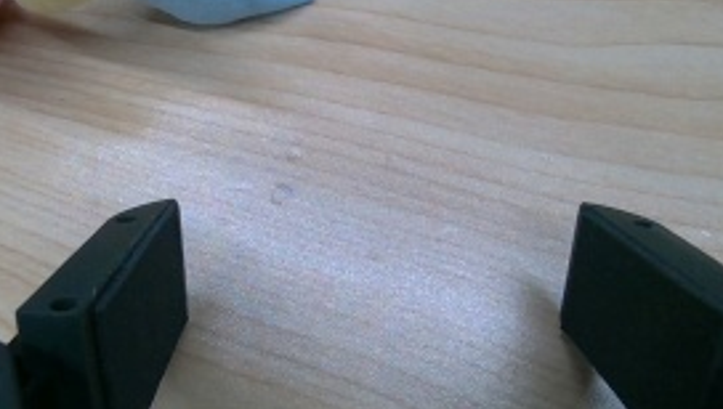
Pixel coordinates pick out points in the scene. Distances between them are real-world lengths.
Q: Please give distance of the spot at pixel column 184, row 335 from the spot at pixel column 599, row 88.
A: 4.0 inches
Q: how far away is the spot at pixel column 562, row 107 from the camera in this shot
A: 5.0 inches
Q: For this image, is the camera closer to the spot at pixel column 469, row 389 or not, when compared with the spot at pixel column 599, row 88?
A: yes
